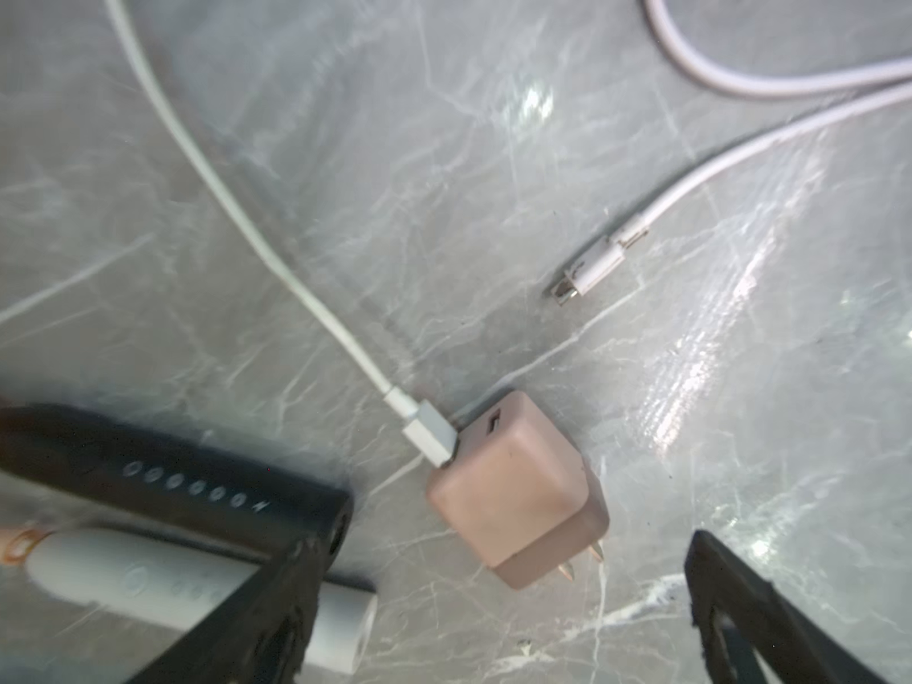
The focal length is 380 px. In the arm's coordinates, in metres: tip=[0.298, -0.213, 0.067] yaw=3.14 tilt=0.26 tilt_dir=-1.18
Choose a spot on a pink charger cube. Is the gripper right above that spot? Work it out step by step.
Pink charger cube: at (515, 492)
Where the gripper would land: (513, 500)
Gap right in the image ~ 0.000 m
Gap up in the image ~ 0.003 m
Image right, in the arm's axes = (cos(yaw), sin(yaw)) = (cos(3.14), sin(3.14)) = (-1.000, 0.002)
Image up, in the arm's axes = (-sin(yaw), cos(yaw)) = (-0.002, -1.000)
Move = gap right * image right + gap up * image up = 0.000 * (-1.000, 0.002) + 0.003 * (-0.002, -1.000) = (0.000, -0.003) m
New position = tip + move = (0.298, -0.213) + (0.000, -0.003) = (0.298, -0.216) m
Length of the move = sqrt(0.000**2 + (-0.003)**2) = 0.003 m
Lined up (within 0.02 m)? 0.003 < 0.02, so yes
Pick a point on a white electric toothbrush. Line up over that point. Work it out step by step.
White electric toothbrush: at (177, 583)
Where the gripper would land: (513, 500)
Gap right in the image ~ -0.130 m
Gap up in the image ~ -0.048 m
Image right, in the arm's axes = (cos(yaw), sin(yaw)) = (cos(3.14), sin(3.14)) = (-1.000, 0.002)
Image up, in the arm's axes = (-sin(yaw), cos(yaw)) = (-0.002, -1.000)
Move = gap right * image right + gap up * image up = -0.130 * (-1.000, 0.002) + (-0.048) * (-0.002, -1.000) = (0.130, 0.048) m
New position = tip + move = (0.298, -0.213) + (0.130, 0.048) = (0.428, -0.165) m
Length of the move = sqrt(0.130**2 + 0.048**2) = 0.139 m
Lined up before the move (within 0.02 m)? 0.139 >= 0.02, so no
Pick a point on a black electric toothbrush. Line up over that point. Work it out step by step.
Black electric toothbrush: at (166, 473)
Where the gripper would land: (513, 500)
Gap right in the image ~ -0.125 m
Gap up in the image ~ -0.004 m
Image right, in the arm's axes = (cos(yaw), sin(yaw)) = (cos(3.14), sin(3.14)) = (-1.000, 0.002)
Image up, in the arm's axes = (-sin(yaw), cos(yaw)) = (-0.002, -1.000)
Move = gap right * image right + gap up * image up = -0.125 * (-1.000, 0.002) + (-0.004) * (-0.002, -1.000) = (0.125, 0.004) m
New position = tip + move = (0.298, -0.213) + (0.125, 0.004) = (0.423, -0.209) m
Length of the move = sqrt(0.125**2 + 0.004**2) = 0.125 m
Lined up before the move (within 0.02 m)? 0.125 >= 0.02, so no
